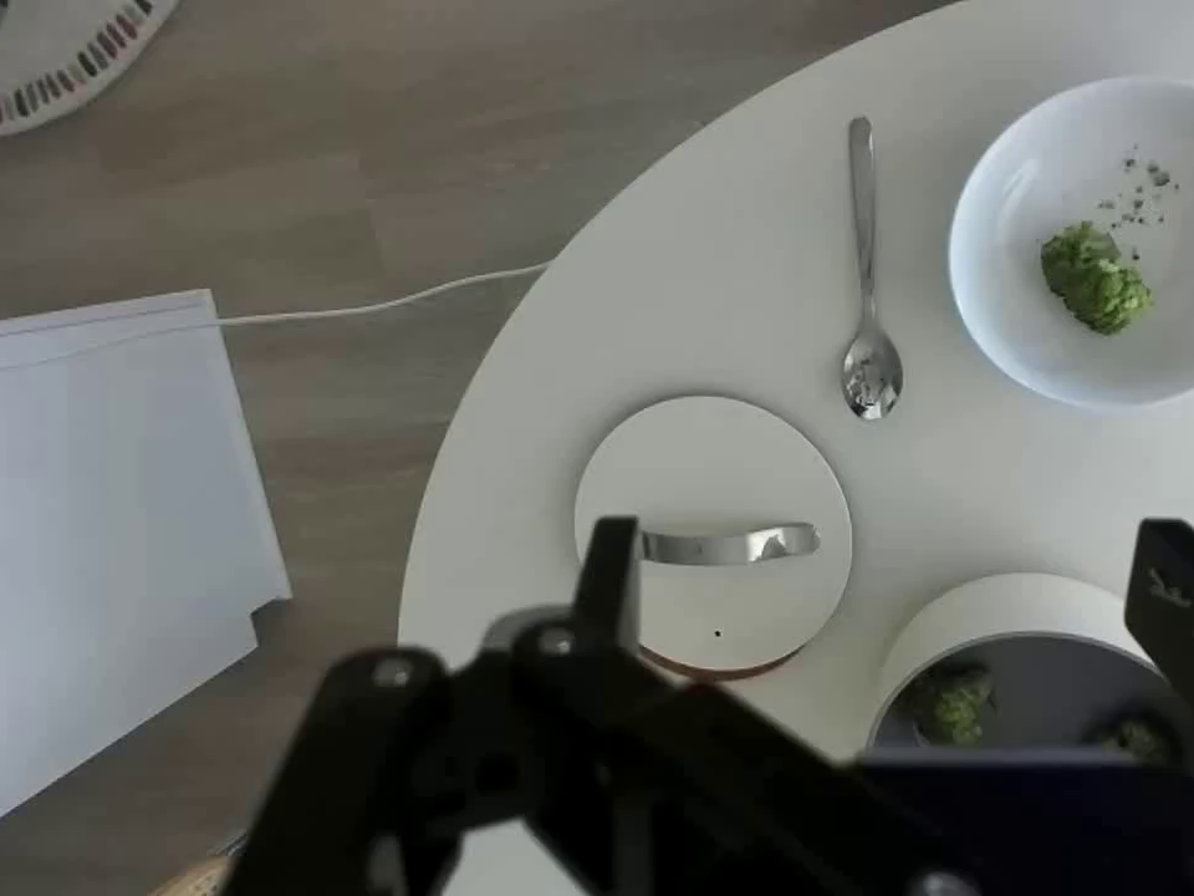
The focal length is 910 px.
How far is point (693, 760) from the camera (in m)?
0.087
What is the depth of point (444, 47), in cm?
140.7
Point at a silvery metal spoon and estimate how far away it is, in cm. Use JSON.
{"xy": [865, 237], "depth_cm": 57.7}
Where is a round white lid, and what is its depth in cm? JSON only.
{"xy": [704, 461], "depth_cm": 63.4}
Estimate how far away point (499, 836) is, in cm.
77.8
